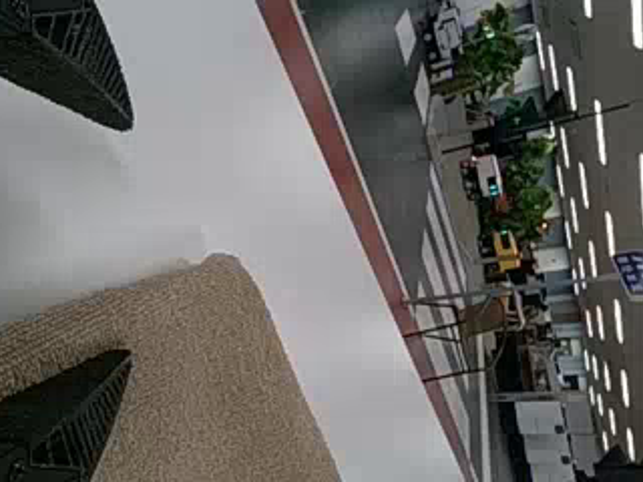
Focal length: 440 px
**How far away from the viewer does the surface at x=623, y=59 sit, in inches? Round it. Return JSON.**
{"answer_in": 214}

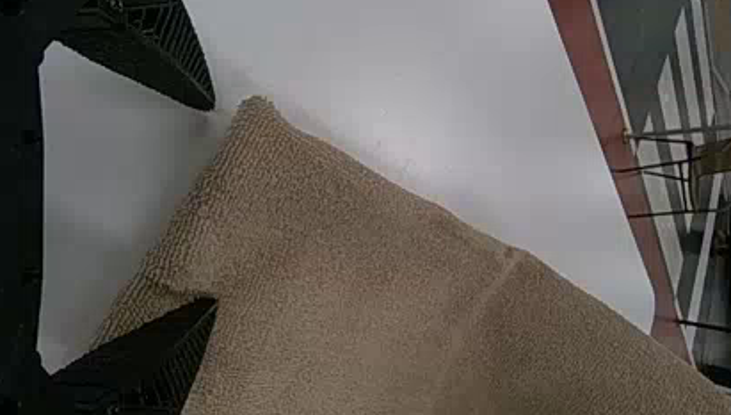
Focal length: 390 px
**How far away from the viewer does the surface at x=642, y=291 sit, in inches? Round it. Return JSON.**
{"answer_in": 25}

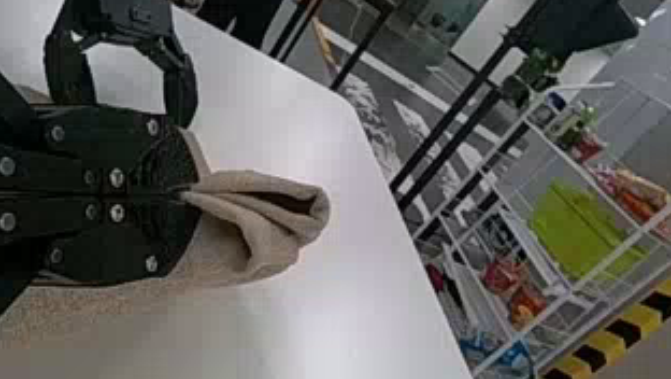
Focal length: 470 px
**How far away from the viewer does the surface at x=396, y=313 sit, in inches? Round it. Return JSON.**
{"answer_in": 20}

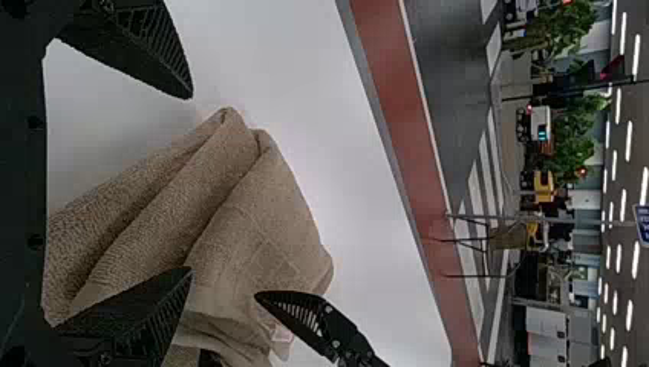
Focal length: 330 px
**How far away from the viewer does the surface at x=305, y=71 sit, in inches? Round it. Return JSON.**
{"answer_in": 15}

